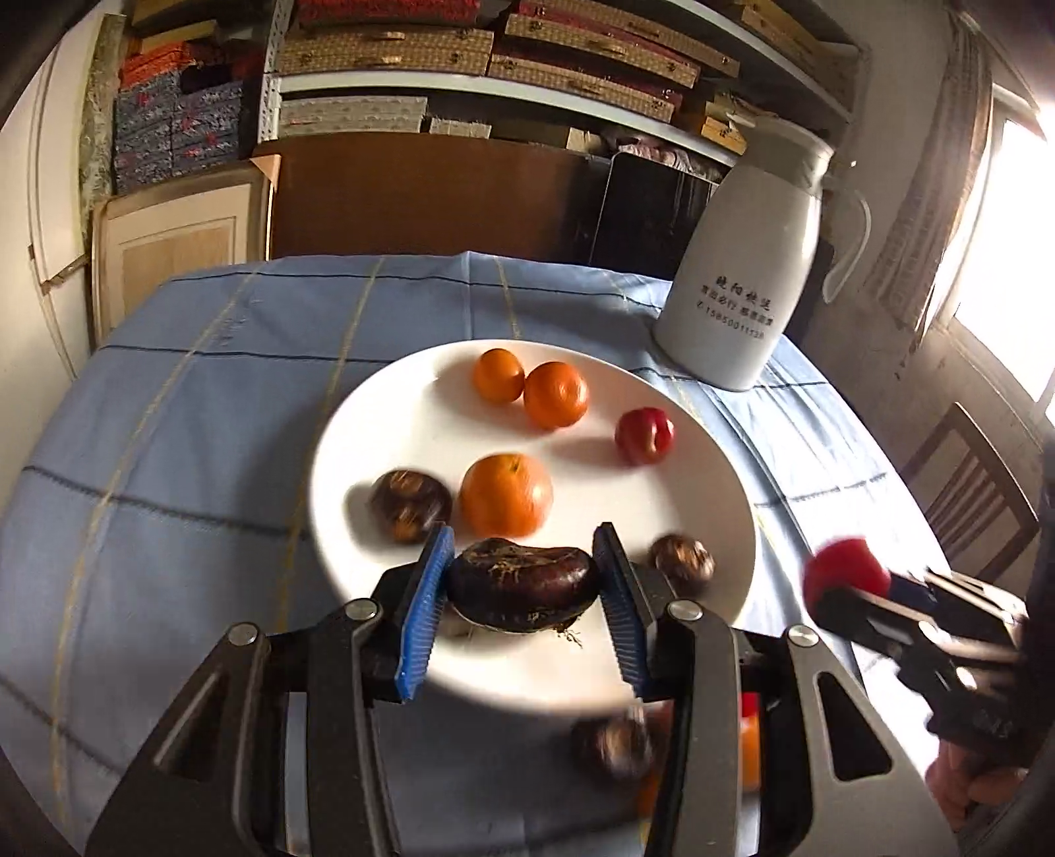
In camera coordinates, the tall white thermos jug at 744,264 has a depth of 32.4 centimeters.
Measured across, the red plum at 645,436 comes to 4.1 centimeters.
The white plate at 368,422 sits 22.8 centimeters from the camera.
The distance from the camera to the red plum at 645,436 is 25.3 centimeters.
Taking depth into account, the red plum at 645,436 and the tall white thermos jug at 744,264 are 22.4 centimeters apart.
